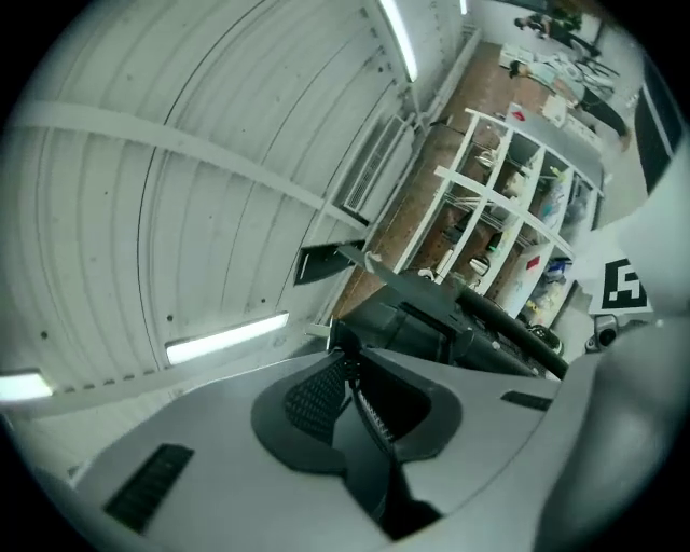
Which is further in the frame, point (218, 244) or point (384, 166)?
point (384, 166)

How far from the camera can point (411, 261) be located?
220.8 cm

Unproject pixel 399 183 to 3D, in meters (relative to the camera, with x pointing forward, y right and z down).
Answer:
(2.190, 0.763, -1.262)

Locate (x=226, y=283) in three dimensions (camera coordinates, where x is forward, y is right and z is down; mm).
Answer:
(1310, -1127, 133)

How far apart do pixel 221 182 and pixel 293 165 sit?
0.637 meters

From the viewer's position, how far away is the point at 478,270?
143.6 centimetres

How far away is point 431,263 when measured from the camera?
2.098 m

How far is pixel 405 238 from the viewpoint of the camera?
7.442 feet

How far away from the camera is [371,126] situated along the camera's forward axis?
56.87 inches

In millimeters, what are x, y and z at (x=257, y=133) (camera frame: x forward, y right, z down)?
(869, -648, -972)

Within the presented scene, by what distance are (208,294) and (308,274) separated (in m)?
1.431

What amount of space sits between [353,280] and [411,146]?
2245 mm

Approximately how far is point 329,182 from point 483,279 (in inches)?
75.61

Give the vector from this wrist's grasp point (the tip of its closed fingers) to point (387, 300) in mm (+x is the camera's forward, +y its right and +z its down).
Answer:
(387, 117, 46)

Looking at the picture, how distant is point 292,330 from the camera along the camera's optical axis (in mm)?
2636

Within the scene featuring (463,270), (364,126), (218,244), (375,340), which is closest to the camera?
(375,340)

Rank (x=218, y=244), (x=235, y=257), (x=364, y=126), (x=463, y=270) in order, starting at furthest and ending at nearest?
(x=463, y=270), (x=364, y=126), (x=235, y=257), (x=218, y=244)

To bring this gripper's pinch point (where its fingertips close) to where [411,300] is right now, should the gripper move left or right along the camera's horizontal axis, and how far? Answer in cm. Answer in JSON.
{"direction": "right", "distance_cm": 11.7}

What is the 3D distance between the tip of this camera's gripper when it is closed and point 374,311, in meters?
0.339

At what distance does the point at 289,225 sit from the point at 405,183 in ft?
6.032

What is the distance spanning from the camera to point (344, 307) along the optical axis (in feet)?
8.944

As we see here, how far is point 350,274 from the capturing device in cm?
267.0

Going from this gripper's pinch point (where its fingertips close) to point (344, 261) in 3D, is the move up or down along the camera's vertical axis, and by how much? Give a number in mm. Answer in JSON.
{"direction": "up", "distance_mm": 76}

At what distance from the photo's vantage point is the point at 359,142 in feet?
4.905

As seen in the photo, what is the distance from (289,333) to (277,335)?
0.285m
